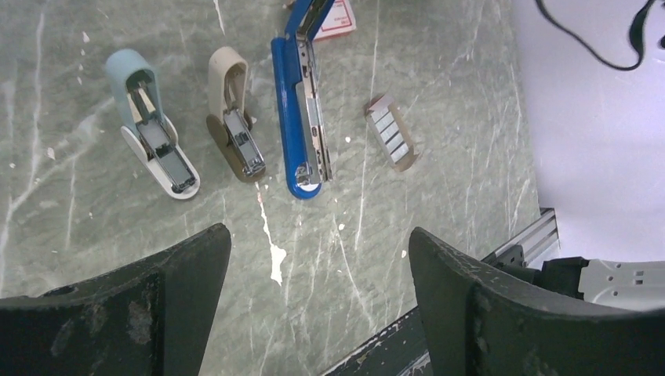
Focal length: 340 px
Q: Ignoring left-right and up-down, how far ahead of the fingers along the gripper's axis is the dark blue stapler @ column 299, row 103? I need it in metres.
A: Approx. 0.176 m.
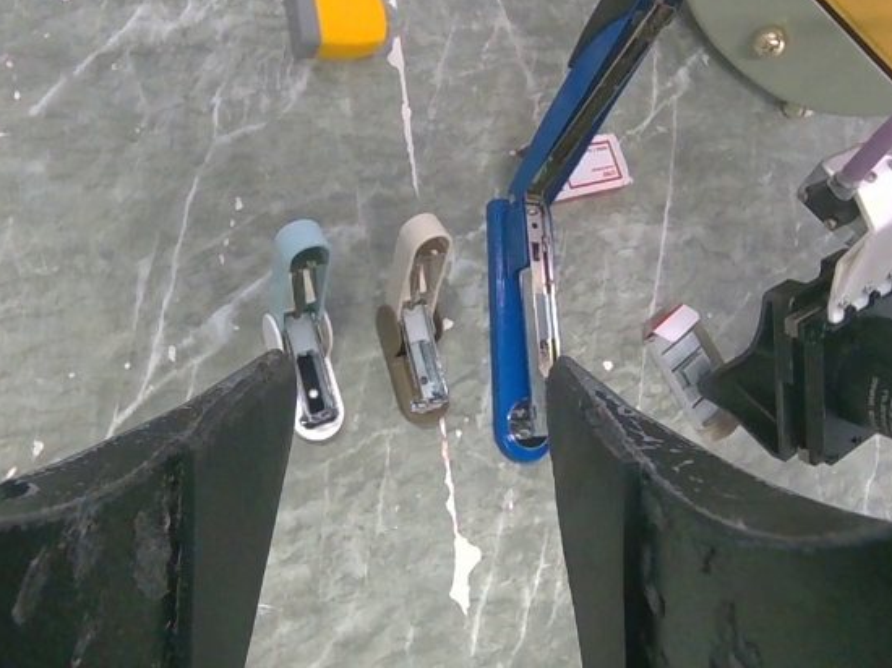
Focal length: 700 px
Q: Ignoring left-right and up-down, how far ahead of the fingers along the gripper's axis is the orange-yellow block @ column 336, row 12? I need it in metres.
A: Approx. 0.275 m.
